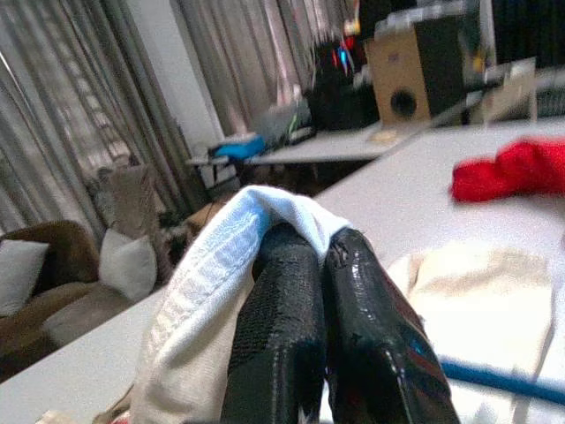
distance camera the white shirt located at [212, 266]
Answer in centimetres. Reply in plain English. The white shirt located at [212, 266] appears at a camera distance of 8.8 cm.
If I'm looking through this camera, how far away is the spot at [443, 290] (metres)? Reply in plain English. In this image, the depth of the spot at [443, 290] is roughly 0.435 m.
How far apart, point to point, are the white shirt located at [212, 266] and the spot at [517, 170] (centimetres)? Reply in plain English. Between the white shirt located at [212, 266] and the spot at [517, 170], the distance is 68.3 cm.
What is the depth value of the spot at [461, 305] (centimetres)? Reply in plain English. The depth of the spot at [461, 305] is 41.1 cm.
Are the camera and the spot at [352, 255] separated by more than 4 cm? yes
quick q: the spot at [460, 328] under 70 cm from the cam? yes
